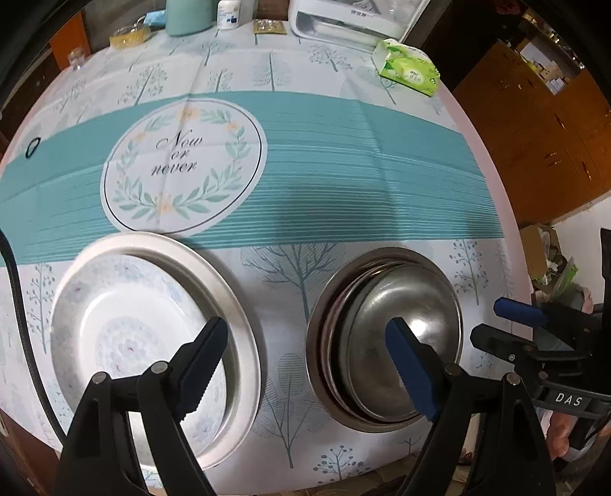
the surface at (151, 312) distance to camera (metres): 0.16
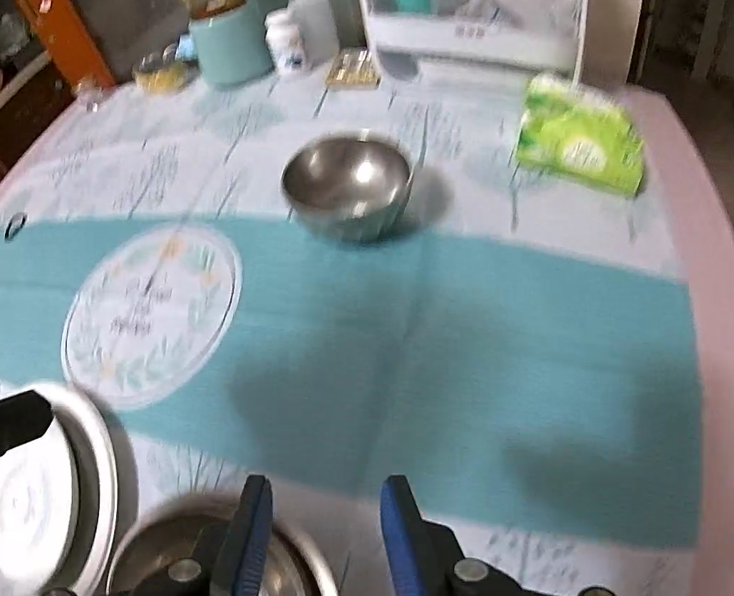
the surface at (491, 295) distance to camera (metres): 0.33
